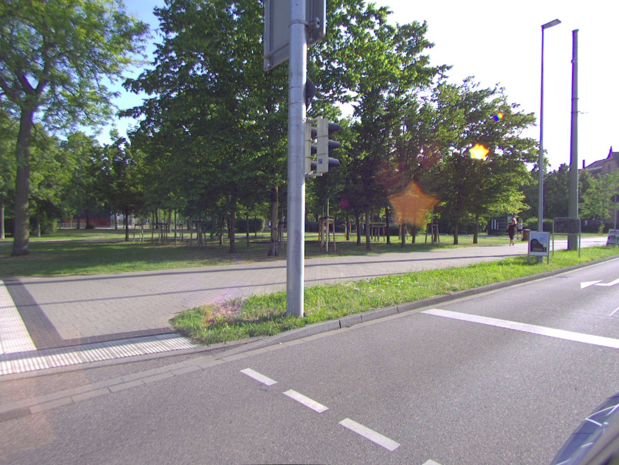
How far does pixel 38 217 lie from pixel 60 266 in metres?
32.8

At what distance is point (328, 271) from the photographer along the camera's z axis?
10.4m

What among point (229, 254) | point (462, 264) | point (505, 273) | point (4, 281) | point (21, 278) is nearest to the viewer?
point (4, 281)

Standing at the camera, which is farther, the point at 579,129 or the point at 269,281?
the point at 579,129

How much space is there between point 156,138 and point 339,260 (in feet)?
24.4

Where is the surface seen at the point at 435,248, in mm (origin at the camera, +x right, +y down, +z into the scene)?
(5989, 759, 18795)

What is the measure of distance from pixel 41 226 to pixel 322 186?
34500 mm

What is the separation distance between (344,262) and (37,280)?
27.3ft

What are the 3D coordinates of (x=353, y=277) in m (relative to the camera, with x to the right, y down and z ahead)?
(1.08, 1.07, 9.55)

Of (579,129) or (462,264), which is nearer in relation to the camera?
(462,264)

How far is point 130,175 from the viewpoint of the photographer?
81.3ft

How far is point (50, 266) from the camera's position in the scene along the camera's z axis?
33.1 feet

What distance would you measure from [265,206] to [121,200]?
14214 mm

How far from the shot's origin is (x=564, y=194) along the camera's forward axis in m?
70.9

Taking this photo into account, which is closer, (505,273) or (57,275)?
(57,275)

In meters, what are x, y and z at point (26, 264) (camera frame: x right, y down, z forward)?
(-8.17, 0.88, 10.67)

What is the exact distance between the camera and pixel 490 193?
24104 millimetres

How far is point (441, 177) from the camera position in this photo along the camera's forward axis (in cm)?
2238

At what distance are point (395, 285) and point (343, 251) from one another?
7.64 meters

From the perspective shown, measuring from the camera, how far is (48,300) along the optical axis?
21.0ft

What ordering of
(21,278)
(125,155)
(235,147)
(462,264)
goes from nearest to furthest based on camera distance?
(21,278) < (462,264) < (235,147) < (125,155)

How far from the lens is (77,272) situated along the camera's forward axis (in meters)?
9.30

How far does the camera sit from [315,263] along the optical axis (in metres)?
11.9
